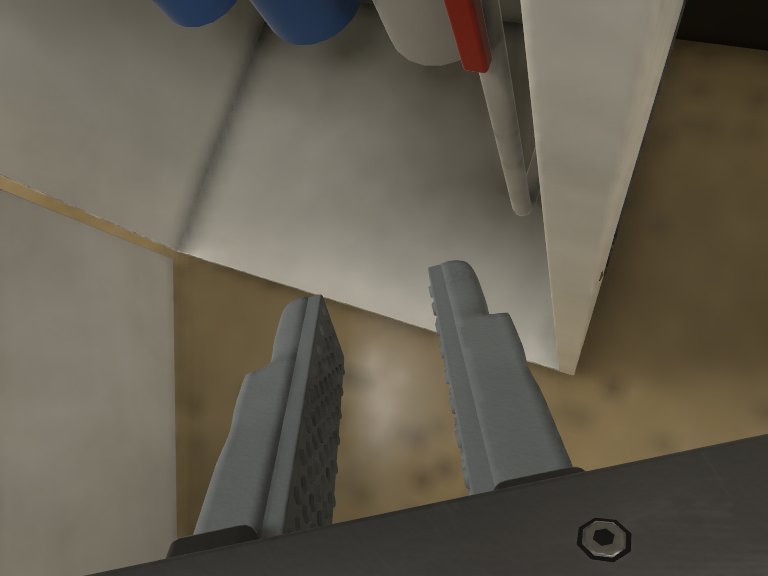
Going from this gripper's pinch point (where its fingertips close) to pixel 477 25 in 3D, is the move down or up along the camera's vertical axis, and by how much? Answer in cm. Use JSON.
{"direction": "up", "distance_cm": 14.3}

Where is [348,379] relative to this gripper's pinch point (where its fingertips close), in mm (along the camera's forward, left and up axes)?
(654, 47, -115)

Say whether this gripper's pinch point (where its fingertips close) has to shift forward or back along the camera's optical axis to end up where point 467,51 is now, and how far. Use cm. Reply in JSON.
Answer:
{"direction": "forward", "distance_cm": 18.7}

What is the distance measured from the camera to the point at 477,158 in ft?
2.622

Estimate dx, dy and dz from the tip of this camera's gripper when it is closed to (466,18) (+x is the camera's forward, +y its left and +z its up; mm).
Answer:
(157, -42, 144)

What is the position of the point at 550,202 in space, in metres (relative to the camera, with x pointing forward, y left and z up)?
(0.155, -0.043, 0.022)

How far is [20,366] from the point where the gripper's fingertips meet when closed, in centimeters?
59.2

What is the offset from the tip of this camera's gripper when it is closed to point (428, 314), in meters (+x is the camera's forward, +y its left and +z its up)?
(0.623, -0.057, -0.027)

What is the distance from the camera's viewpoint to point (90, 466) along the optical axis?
68.1 centimetres

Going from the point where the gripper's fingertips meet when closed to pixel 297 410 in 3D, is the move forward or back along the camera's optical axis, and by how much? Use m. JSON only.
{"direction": "back", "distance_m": 0.044}

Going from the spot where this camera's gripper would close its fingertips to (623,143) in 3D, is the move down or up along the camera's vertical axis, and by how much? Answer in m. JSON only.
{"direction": "up", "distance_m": 0.033}

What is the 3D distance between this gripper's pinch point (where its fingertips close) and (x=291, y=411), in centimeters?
4.9

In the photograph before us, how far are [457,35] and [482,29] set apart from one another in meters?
0.013

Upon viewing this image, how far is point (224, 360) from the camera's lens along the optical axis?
34.00 inches

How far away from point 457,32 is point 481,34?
13 mm

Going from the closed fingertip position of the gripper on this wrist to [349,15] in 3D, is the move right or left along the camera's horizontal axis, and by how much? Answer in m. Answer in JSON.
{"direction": "left", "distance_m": 0.032}

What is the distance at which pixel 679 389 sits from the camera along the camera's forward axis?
694 millimetres

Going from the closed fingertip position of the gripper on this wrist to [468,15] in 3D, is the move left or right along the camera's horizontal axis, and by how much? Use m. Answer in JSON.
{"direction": "right", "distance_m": 0.042}

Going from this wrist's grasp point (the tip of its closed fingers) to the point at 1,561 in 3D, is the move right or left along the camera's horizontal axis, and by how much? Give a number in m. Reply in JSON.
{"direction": "left", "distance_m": 0.352}

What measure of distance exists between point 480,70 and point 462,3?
2.40 inches
